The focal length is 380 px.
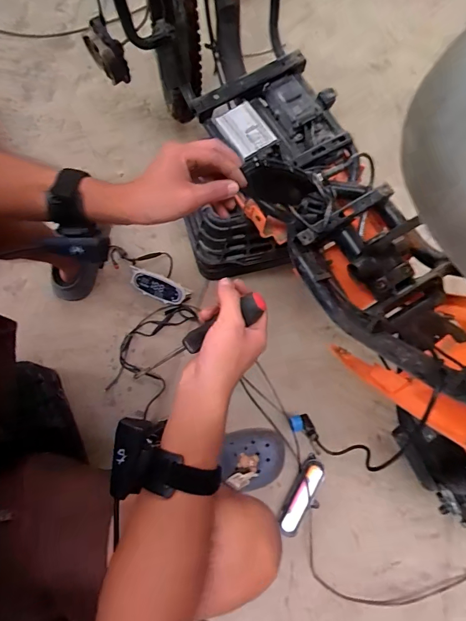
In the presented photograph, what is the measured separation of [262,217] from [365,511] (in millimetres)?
629

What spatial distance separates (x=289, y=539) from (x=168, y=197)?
70.9 centimetres

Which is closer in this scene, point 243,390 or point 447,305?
point 447,305

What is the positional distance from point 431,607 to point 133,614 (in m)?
0.73

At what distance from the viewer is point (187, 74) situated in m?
0.75

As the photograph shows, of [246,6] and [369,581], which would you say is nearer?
[369,581]

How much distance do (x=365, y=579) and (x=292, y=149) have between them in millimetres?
830

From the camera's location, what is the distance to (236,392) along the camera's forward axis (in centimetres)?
82.4

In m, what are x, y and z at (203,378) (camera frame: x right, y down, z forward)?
(-0.028, 0.064, 0.355)

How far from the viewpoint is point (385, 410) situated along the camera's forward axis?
0.81 metres

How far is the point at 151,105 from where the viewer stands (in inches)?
38.12

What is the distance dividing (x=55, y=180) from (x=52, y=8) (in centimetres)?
101.3

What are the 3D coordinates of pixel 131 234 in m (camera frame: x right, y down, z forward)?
(-0.242, -0.182, 0.905)

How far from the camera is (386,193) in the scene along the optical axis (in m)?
0.63

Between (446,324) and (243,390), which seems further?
(243,390)

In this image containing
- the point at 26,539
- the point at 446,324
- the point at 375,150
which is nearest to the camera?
the point at 26,539

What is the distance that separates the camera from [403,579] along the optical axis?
2.460 feet

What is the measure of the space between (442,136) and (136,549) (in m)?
0.39

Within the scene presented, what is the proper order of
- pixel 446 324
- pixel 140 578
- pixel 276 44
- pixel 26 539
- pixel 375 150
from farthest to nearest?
pixel 375 150
pixel 276 44
pixel 446 324
pixel 26 539
pixel 140 578

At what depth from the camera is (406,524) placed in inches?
30.67

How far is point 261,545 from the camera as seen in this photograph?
35.4cm

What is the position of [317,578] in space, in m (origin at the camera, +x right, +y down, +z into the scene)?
(0.167, 0.529, 0.747)

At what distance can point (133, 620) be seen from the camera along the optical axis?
28.8 cm
